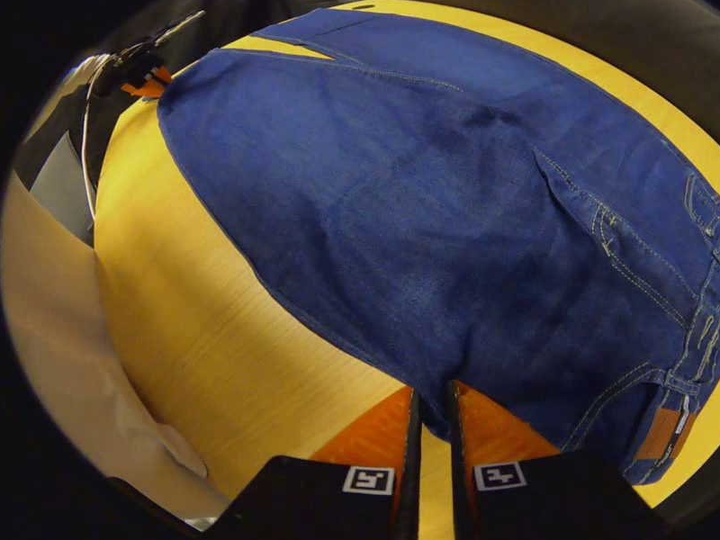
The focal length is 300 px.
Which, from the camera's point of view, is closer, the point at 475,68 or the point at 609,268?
the point at 609,268

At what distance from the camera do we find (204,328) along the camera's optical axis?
0.640 ft

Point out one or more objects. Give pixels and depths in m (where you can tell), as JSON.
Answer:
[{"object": "table", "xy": [187, 329]}, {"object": "jeans", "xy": [430, 203], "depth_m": 0.167}]

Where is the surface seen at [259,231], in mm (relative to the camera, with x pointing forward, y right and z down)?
(196, -73, -30)

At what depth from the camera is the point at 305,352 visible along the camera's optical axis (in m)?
0.172

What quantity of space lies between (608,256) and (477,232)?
0.088 metres

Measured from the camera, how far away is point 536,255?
5.52 inches

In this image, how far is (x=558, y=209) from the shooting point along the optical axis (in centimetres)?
14.4

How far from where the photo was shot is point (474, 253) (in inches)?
5.90

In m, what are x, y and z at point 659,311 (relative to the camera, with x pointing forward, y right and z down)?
(0.106, 0.184, 0.033)

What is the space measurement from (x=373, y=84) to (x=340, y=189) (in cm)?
13.2

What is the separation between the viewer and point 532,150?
0.160 metres

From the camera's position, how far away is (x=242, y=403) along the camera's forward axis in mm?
174

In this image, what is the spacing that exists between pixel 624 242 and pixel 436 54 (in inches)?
10.91

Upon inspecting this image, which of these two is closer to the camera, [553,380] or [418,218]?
[553,380]

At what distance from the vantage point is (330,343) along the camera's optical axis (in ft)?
0.544

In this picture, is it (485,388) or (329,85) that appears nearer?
(485,388)
